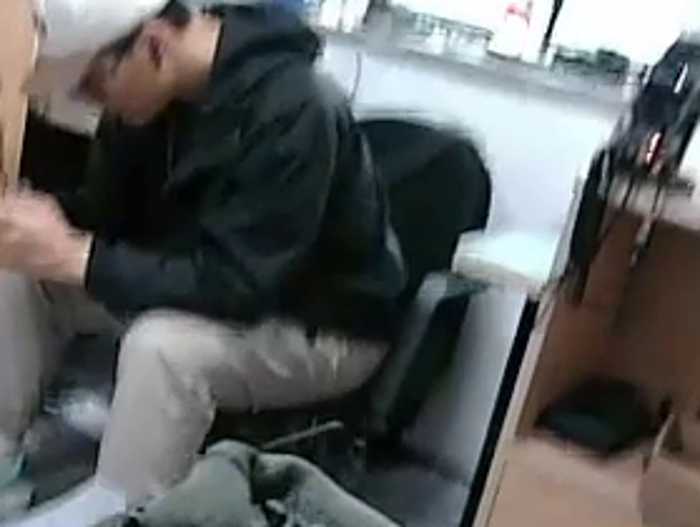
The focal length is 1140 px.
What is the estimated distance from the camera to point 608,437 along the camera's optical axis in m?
1.32

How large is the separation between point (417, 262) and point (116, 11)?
1.815 feet

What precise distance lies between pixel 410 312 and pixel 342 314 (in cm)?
13.7

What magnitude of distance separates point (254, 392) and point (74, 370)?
0.65 metres

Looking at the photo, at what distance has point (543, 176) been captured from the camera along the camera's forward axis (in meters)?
1.83

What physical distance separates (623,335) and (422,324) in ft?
0.96

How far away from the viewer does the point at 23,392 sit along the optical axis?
6.097ft

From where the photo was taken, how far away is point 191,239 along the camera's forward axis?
1.46m

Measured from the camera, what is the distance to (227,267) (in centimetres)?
142.5

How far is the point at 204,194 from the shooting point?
144.9 cm

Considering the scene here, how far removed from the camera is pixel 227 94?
1.41 m

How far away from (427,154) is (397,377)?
0.34 m

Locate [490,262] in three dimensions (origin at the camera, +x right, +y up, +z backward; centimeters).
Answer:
(18.4, 0.1, -152.2)

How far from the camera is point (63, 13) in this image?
4.684 ft

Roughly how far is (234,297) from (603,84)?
709 millimetres

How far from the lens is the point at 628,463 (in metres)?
1.30

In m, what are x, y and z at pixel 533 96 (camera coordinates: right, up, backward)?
(0.284, 0.259, -1.824)

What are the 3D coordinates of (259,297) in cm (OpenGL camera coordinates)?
(-11.3, -4.2, -142.7)
